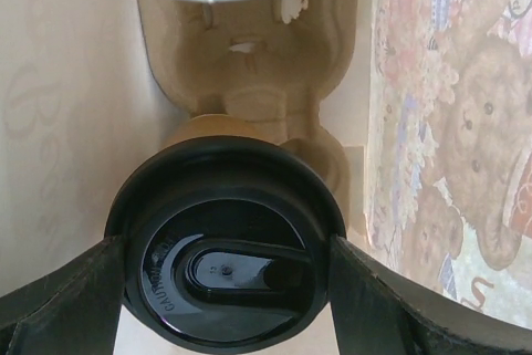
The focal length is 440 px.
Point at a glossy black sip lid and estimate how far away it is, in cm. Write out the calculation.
Position in the image: (225, 220)
Edges: (111, 213), (326, 273)
Size in the image = √((326 - 111)² + (273 - 213)²) = 223 px
Actual size ≈ 7.5 cm
Distance from the camera = focal length × actual size / size in the image = 440 × 7.5 / 223 = 14.8 cm
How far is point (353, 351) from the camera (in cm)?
11.9
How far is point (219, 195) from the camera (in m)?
0.14
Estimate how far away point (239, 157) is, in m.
0.14
